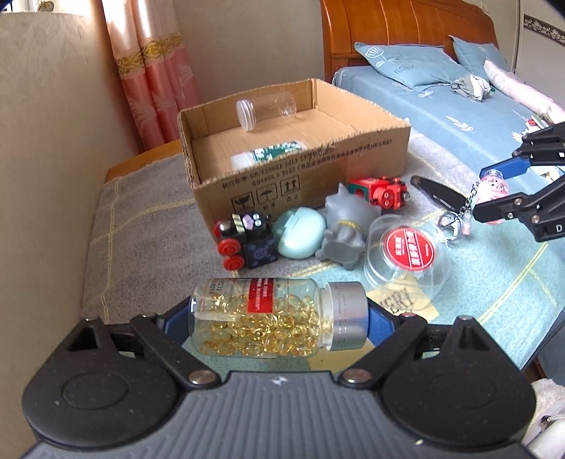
depth reading for the pale green egg-shaped case seen at (299, 233) (millimetres): 244
point (452, 149) depth value (millimetres): 661
distance camera to the orange wooden headboard seen at (398, 28) (millimetres): 1024
closest between the red label seen at (406, 254) and the capsule bottle seen at (275, 318): capsule bottle
